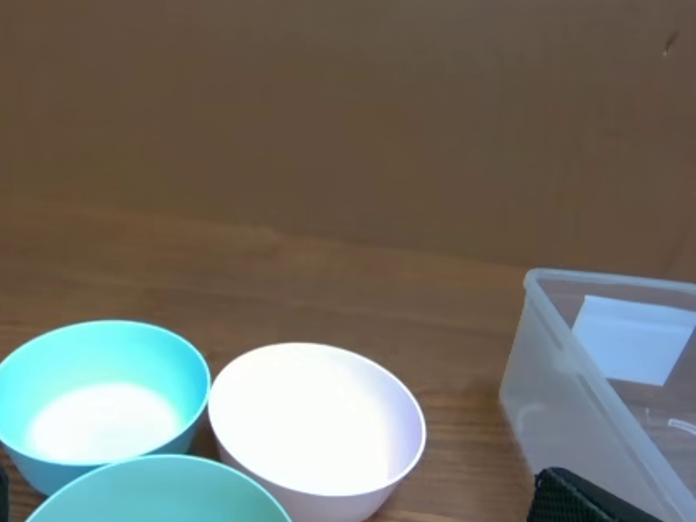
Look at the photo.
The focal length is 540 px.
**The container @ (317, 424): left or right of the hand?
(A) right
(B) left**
A

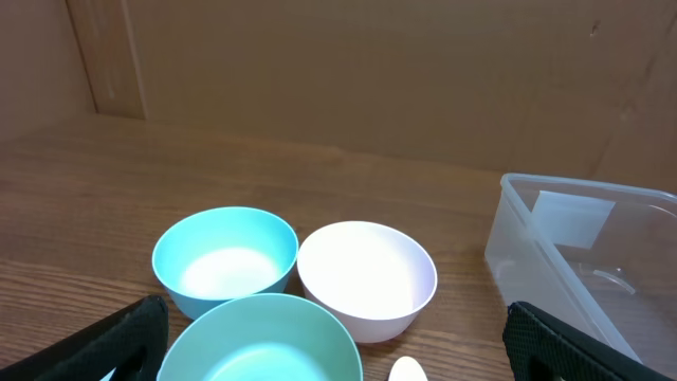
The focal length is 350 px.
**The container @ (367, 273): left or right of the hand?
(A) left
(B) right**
B

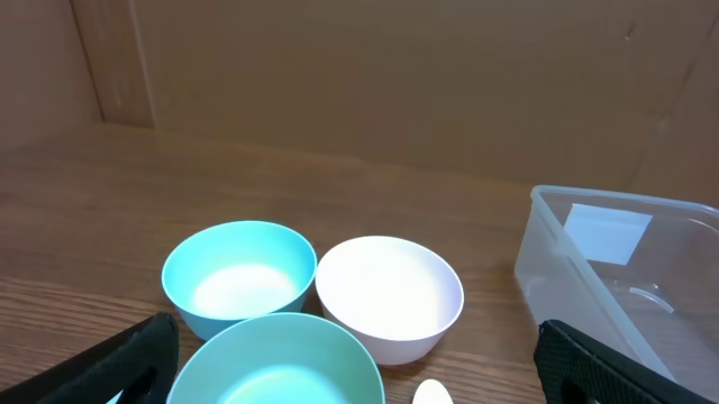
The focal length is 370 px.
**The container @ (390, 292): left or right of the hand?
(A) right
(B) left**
A

